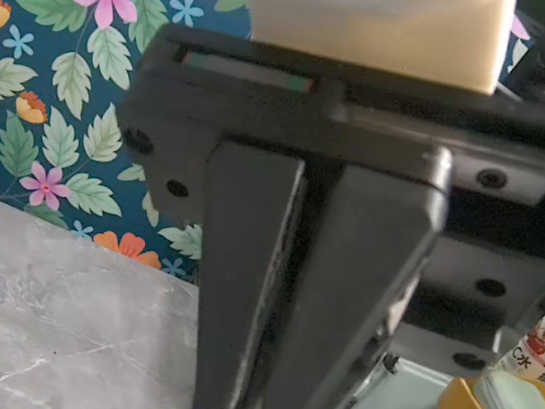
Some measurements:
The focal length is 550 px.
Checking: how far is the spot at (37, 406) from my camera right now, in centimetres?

about 43.5 cm

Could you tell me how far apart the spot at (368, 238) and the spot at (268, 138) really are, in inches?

about 1.1 in

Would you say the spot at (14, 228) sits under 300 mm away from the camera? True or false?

false

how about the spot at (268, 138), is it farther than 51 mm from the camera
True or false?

true

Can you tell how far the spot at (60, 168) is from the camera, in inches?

about 27.0 in

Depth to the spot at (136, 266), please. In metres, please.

about 0.665 m

